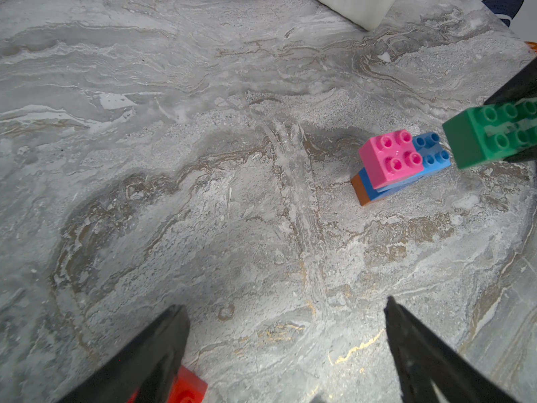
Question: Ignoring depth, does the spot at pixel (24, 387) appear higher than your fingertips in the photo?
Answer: No.

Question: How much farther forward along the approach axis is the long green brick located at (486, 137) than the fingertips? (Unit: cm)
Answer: Around 7.7 centimeters forward.

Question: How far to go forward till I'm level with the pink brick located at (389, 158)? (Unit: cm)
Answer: Roughly 9.1 centimeters.

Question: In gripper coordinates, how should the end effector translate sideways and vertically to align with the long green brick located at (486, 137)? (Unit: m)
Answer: Go 0.124 meters right and 0.052 meters up.

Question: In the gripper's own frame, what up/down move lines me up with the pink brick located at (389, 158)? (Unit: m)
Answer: You'd move 0.035 meters up.

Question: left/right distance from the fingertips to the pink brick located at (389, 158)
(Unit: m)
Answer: Estimate: 0.073 meters right.

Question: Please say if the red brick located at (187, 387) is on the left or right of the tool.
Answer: Hmm, left.

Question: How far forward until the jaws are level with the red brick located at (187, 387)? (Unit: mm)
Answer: Roughly 22 millimeters.

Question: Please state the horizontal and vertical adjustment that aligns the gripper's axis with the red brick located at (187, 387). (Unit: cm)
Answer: Move 7.1 centimeters left and 10.1 centimeters down.

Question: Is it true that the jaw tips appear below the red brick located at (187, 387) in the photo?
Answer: No.

